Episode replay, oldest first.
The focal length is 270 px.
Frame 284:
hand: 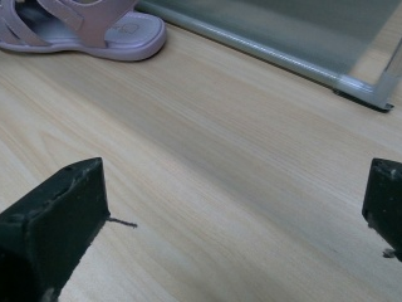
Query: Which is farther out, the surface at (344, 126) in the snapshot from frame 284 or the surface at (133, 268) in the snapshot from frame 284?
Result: surface at (344, 126) in the snapshot from frame 284
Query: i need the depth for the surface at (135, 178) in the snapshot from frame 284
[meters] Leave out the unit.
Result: 0.171
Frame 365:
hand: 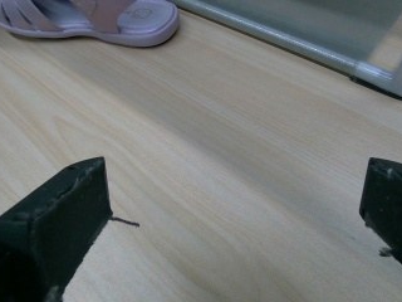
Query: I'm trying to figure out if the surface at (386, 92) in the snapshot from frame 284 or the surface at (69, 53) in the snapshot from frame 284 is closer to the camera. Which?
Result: surface at (386, 92) in the snapshot from frame 284
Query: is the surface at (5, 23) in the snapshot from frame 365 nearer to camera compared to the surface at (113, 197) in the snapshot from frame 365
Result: nope
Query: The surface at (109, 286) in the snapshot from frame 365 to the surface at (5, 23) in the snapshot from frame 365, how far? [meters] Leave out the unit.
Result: 0.240
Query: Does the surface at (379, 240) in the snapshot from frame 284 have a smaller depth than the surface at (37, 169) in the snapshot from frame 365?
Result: yep
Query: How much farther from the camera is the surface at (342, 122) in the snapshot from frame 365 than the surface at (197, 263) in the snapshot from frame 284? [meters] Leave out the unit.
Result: 0.031
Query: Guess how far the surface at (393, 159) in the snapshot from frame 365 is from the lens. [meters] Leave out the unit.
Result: 0.153
